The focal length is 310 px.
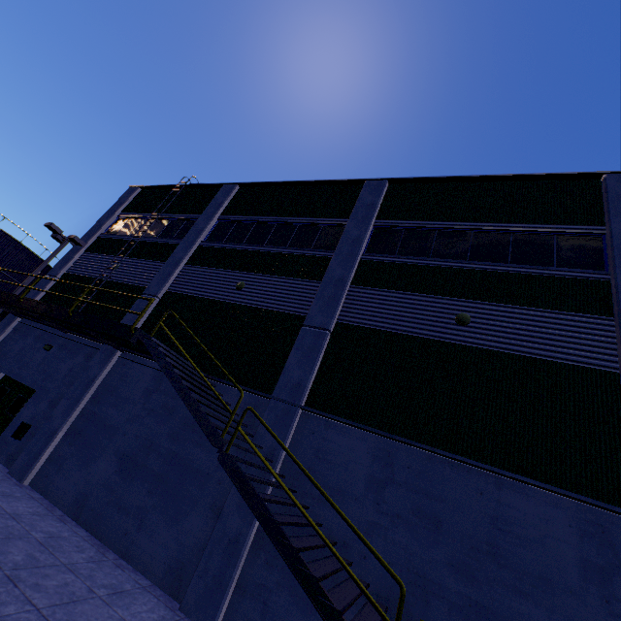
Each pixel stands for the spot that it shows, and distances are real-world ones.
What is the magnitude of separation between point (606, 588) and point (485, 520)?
192 cm

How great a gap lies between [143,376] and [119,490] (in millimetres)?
3593

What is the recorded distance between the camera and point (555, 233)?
966cm

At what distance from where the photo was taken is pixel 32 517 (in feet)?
26.5

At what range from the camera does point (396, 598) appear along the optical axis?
6.09 metres

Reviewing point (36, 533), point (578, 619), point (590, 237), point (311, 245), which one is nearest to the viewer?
point (578, 619)

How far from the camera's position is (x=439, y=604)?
5.88 meters

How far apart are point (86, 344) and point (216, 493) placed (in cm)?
907

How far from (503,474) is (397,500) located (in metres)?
2.30

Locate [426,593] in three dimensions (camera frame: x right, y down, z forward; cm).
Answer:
(225, 548, 601)

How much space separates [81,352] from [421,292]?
1352 cm

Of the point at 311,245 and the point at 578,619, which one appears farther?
the point at 311,245

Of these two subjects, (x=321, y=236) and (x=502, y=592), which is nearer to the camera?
(x=502, y=592)

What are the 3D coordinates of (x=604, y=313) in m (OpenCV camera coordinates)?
(7.48, 0.09, 7.89)

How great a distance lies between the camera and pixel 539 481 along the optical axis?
6449mm

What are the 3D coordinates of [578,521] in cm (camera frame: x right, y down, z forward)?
(515, 405, 596)

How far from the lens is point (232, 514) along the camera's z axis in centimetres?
759

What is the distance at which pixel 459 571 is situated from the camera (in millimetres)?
6051

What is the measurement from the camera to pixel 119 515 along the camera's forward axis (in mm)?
8594

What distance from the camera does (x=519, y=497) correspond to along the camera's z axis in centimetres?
640

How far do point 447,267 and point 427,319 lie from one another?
210 centimetres

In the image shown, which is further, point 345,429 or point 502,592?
point 345,429

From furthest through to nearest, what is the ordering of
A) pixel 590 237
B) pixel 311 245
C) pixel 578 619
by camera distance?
pixel 311 245 > pixel 590 237 > pixel 578 619
